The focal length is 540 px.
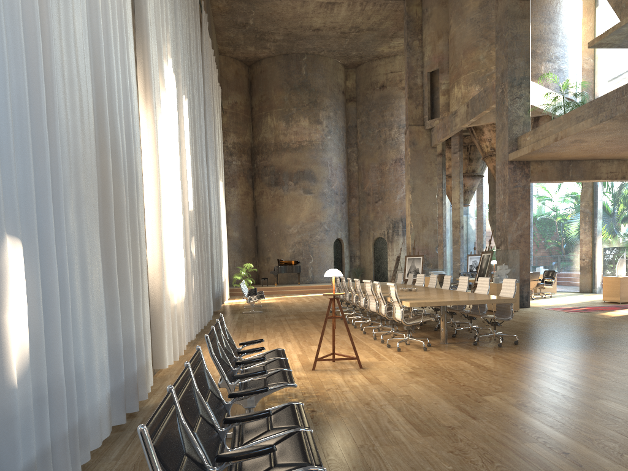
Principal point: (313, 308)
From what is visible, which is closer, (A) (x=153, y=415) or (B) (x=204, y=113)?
(A) (x=153, y=415)

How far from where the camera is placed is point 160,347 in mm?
6822

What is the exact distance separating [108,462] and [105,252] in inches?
63.8

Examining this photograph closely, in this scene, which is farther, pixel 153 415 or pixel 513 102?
pixel 513 102

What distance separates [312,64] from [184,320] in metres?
21.9

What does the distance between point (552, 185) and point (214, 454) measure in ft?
80.8

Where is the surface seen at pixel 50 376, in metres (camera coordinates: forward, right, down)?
(3.08, -1.50, 0.39)

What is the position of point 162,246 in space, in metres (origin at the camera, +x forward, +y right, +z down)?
(6.81, -1.92, -0.78)

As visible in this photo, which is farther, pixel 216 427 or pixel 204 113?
pixel 204 113

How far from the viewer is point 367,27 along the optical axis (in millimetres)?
23610

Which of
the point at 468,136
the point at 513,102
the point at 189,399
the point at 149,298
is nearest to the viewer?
the point at 189,399

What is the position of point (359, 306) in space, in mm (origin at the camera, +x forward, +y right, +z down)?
(11562, 967, -44)

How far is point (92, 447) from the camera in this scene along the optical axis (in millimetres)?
3807

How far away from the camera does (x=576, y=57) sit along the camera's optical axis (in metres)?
17.5

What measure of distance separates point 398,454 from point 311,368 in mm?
3289

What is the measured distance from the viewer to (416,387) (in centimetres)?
576

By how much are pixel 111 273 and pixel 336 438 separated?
2228 millimetres

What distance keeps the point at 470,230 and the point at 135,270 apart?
40629mm

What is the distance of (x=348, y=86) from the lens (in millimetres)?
28552

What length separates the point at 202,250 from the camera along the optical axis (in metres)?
11.5

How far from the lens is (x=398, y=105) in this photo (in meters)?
27.1

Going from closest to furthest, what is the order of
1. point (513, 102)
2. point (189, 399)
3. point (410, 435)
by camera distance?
point (189, 399) → point (410, 435) → point (513, 102)

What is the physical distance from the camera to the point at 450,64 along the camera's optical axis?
18749 mm
